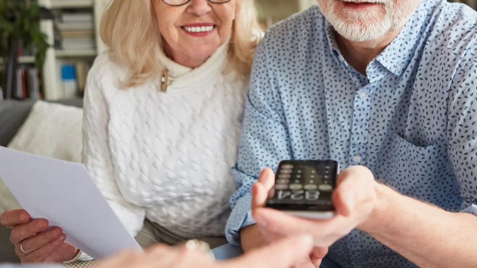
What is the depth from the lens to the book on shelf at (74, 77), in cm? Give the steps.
Edges: (73, 62), (73, 97)
True span parallel to the image plane ~ 25.3 cm
Span in pixels = 97 - 62 = 35 px
Focal length ~ 540 px
Distance = focal length * true span / span in pixels = 540 * 25.3 / 35 = 390.3 cm
